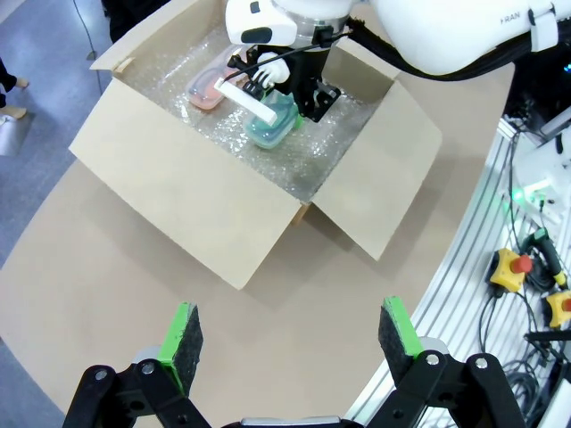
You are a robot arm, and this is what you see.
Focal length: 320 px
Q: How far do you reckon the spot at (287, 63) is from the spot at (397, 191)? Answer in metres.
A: 0.222 m
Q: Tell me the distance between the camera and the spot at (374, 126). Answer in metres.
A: 0.417 m
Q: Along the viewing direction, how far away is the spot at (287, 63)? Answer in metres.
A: 0.349 m
